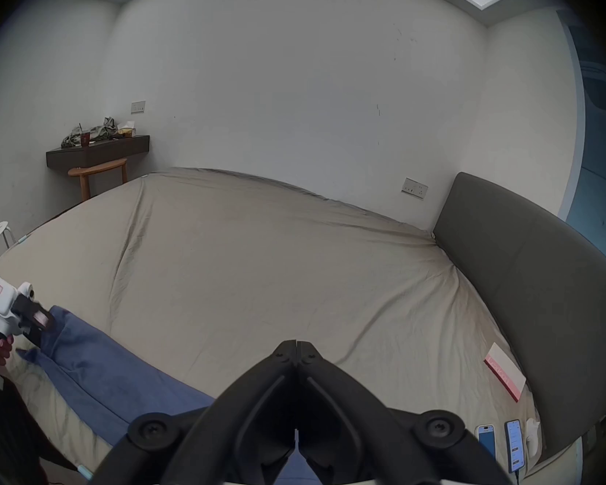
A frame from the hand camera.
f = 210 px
### How far apart are the point at (x=437, y=253) and the point at (x=145, y=279) in real space, point to point in mm? Reply in plain English.
A string stretched from the point at (x=437, y=253) to the point at (x=145, y=279) would measure 1328 millimeters.

### camera to the point at (x=325, y=192) distance pls
[mm] Reply in plain English.
Along the camera's viewing axis, the point at (x=325, y=192) is 1347 millimeters out.

### Please report the distance between the lens and the point at (x=437, y=253). [mm] Reply in plain English.
The range from the camera to the point at (x=437, y=253) is 1046 millimeters.

### in the picture how much farther away the point at (x=429, y=197) is than the point at (x=445, y=323)
[mm] Reply in plain English.
The depth of the point at (x=429, y=197) minus the depth of the point at (x=445, y=323) comes out to 729 millimeters.

### What's the depth of the point at (x=213, y=208) in this frame in mm? Reply in plain English.
In this image, the depth of the point at (x=213, y=208) is roughly 828 millimeters.

### Looking at this photo, what's the depth of the point at (x=145, y=279) in mm? Reply in plain English.
The z-distance from the camera to the point at (x=145, y=279) is 405 millimeters.

### From the point at (x=213, y=208), how far is the point at (x=445, y=323) in mm? Reply in plain English.
In the real scene, the point at (x=213, y=208) and the point at (x=445, y=323) are separated by 976 millimeters, point to point.

